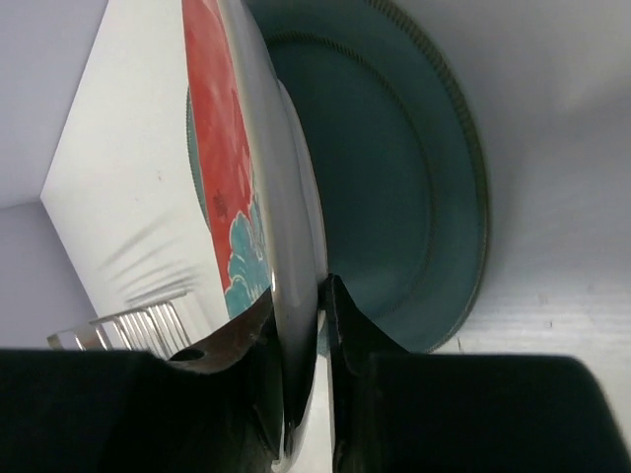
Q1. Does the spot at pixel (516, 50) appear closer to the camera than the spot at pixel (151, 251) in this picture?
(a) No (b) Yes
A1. b

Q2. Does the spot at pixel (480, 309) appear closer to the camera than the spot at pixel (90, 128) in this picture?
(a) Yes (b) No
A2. a

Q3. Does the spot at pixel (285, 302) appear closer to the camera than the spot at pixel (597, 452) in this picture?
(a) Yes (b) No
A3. b

